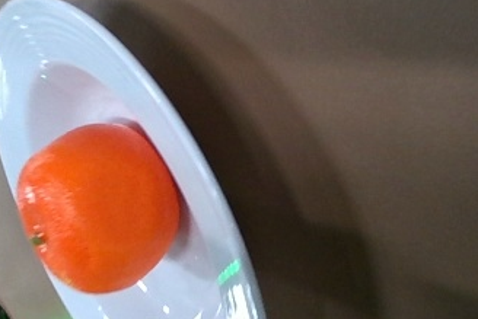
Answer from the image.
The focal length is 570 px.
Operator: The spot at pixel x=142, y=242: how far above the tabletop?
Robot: 0.034 meters
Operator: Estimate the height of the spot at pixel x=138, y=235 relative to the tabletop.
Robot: 0.035 meters
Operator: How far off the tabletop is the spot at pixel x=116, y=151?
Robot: 0.029 meters
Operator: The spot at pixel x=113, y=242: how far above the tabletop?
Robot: 0.045 meters
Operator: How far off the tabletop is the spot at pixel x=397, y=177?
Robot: 0.000 meters
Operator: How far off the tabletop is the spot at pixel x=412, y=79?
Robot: 0.000 meters
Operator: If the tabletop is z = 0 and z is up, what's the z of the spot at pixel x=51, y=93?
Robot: 0.024 meters
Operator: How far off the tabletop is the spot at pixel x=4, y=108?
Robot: 0.035 meters
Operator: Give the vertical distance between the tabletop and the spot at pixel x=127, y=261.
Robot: 0.041 meters
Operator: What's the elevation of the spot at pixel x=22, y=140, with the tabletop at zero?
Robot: 0.032 meters
